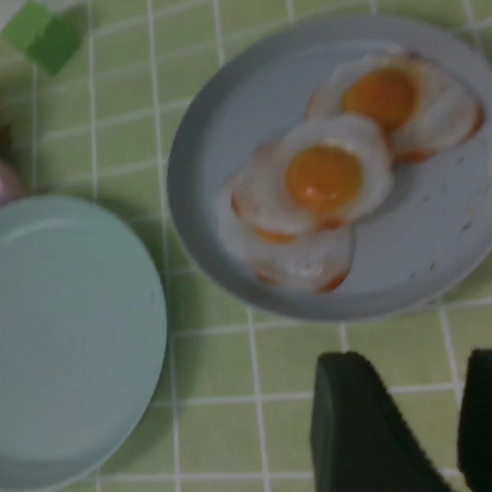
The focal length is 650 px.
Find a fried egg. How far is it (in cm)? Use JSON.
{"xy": [392, 87], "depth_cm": 35.9}
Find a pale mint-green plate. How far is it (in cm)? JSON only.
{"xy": [37, 336], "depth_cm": 41.4}
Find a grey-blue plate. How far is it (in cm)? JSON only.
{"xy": [428, 237], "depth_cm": 33.5}
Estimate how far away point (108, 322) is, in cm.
39.6
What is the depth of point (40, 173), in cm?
45.7
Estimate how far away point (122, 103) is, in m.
0.447
